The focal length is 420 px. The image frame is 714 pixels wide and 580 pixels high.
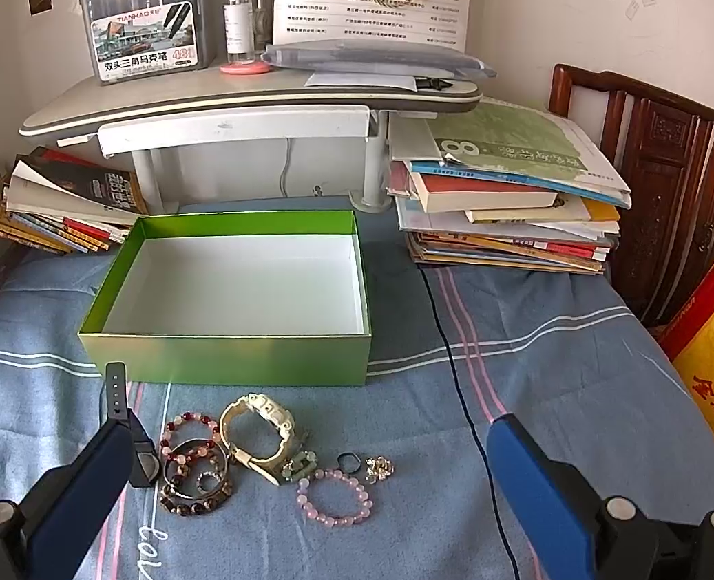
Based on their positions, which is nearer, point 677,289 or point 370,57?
point 370,57

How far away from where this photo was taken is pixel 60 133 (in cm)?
31.1

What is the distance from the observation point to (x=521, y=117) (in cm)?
53.1

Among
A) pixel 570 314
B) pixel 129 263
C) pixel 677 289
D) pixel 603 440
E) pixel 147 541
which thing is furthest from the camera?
pixel 677 289

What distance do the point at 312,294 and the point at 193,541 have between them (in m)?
0.306

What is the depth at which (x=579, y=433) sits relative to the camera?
0.372m

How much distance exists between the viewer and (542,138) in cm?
49.5

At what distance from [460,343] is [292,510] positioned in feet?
0.815

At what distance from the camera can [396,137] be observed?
0.462 meters

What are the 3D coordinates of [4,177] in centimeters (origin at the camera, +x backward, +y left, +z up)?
(-51.2, 58.5, 19.9)

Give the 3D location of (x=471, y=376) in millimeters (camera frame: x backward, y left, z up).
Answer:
(-422, -120, -88)

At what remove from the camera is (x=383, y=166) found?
61.7cm

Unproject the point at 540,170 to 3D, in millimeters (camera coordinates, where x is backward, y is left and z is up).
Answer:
(-441, -213, 136)

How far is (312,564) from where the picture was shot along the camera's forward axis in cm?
27.6

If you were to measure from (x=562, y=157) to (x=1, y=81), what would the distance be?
852 millimetres

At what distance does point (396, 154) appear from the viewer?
0.444m

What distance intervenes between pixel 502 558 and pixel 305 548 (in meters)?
0.161

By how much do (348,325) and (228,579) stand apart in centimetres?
28.8

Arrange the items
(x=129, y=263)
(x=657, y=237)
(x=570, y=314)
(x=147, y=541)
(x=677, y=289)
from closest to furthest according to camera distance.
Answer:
(x=147, y=541), (x=129, y=263), (x=570, y=314), (x=657, y=237), (x=677, y=289)

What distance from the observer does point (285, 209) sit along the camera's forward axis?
0.668m

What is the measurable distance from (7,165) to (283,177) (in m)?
0.514

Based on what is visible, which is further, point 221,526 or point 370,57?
point 370,57

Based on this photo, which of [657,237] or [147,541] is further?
[657,237]
